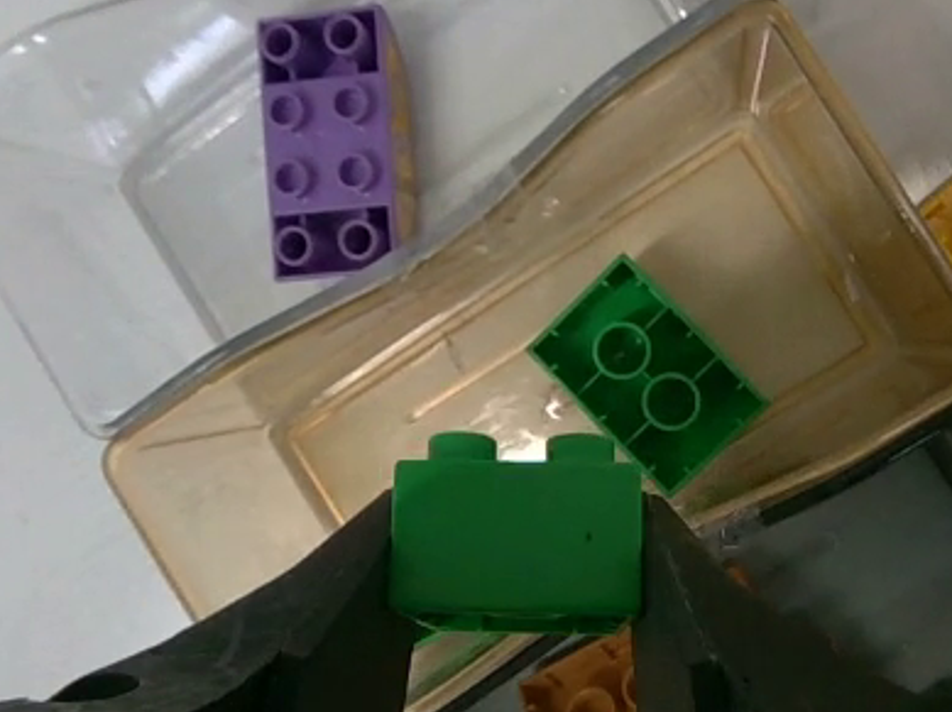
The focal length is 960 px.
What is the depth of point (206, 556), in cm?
20.3
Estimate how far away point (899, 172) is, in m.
0.230
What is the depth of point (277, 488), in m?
0.243
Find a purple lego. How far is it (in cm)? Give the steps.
Location: (338, 187)
Opposite edges: (264, 147), (403, 137)
Span in the image = √((403 - 264)² + (147 - 137)²) = 139 px
Actual span ≈ 3.4 cm
Depth = focal length × actual span / span in the image = 960 × 3.4 / 139 = 23.5 cm
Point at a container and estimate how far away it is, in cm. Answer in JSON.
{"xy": [94, 155], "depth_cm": 26.2}
